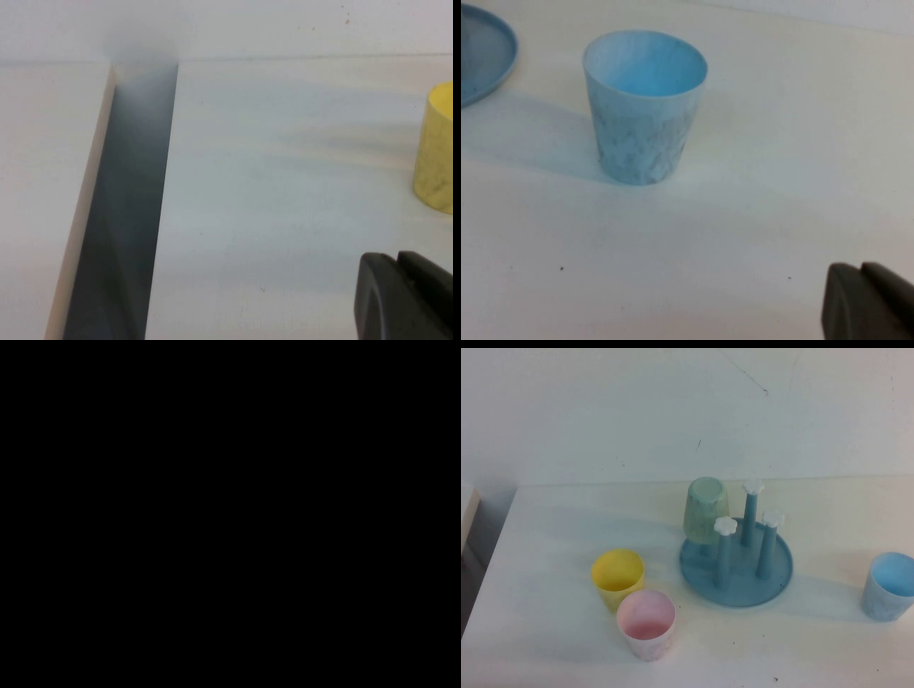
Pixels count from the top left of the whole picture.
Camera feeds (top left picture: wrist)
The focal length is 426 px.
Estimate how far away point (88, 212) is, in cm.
40.3
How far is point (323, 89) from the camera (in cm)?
51.9
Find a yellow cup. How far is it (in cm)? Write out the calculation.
Position in the image: (437, 152)
Edge pixels: (432, 88), (432, 207)
Span in pixels = 207 - 88 = 119 px
Physical span: about 9.4 cm
Distance = focal length * physical span / span in pixels = 426 * 9.4 / 119 = 33.7 cm
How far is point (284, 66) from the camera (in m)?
0.569
